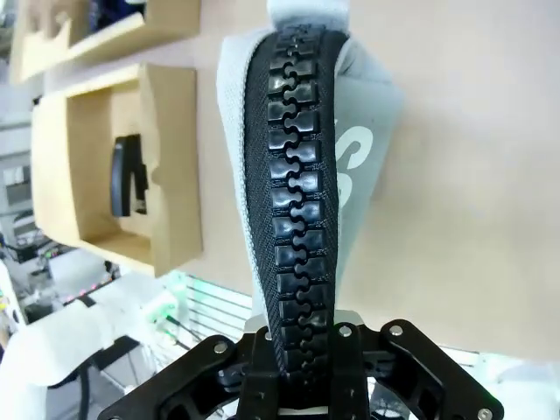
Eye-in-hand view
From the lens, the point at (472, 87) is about 231 mm away.
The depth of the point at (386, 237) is 301 mm.
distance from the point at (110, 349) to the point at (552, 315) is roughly 2356 mm
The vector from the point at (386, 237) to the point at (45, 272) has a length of 2305 mm.
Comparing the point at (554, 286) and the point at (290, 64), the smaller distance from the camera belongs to the point at (290, 64).
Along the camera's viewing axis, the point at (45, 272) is 1743 mm out.
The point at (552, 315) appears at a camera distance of 234 mm.
